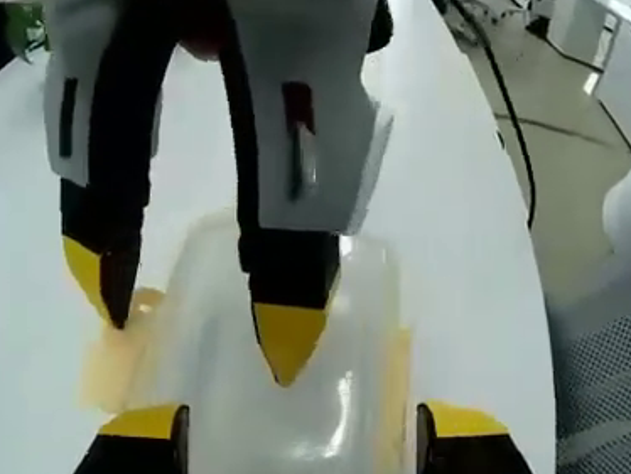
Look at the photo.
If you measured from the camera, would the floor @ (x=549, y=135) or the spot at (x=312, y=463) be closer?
the spot at (x=312, y=463)
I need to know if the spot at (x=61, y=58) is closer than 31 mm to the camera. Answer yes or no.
no
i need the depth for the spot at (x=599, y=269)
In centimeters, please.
18.7 cm
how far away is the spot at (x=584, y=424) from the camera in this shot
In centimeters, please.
17.3 cm
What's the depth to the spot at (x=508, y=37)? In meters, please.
2.489 m
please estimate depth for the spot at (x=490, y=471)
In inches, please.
2.3 in
